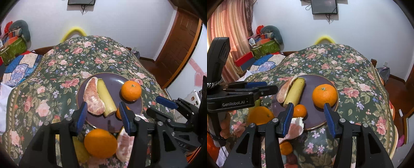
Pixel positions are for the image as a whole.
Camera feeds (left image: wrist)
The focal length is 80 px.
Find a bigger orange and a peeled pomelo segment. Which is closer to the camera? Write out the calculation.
Bigger orange: pixel (130, 90), depth ≈ 21.0 cm
Peeled pomelo segment: pixel (124, 146), depth ≈ 12.3 cm
Comparison: 12.3 < 21.0
Answer: peeled pomelo segment
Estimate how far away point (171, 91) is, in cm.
99.1
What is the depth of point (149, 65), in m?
1.836
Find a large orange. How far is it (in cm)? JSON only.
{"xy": [100, 143], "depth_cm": 10.3}
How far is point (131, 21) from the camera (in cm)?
106.9
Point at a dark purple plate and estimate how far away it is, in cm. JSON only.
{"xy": [113, 80], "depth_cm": 27.2}
